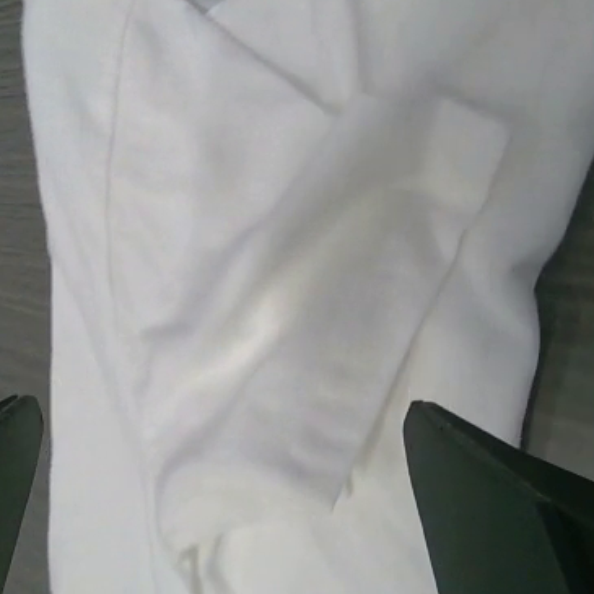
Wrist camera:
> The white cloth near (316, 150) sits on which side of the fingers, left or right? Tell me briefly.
That's right.
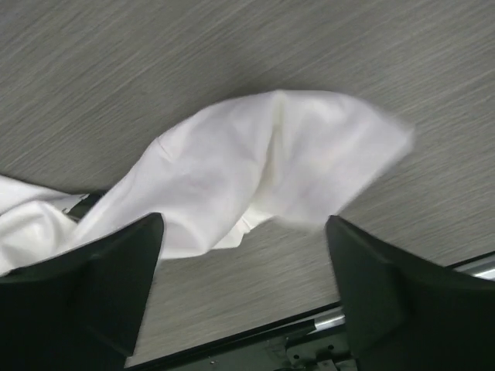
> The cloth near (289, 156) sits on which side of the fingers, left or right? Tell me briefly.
That's right.
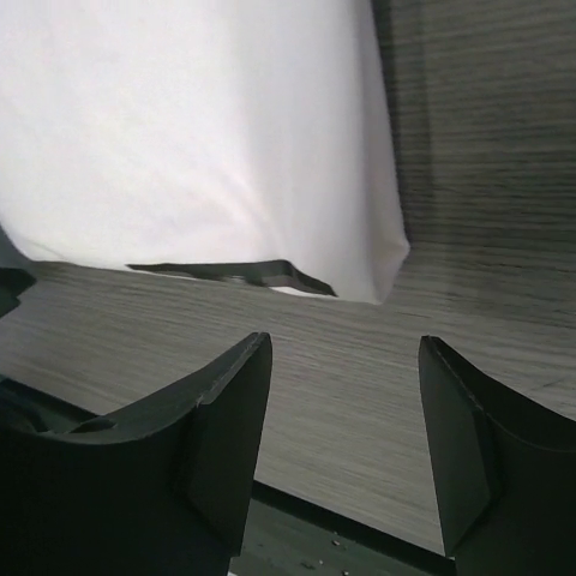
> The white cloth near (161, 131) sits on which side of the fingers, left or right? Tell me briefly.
That's left.
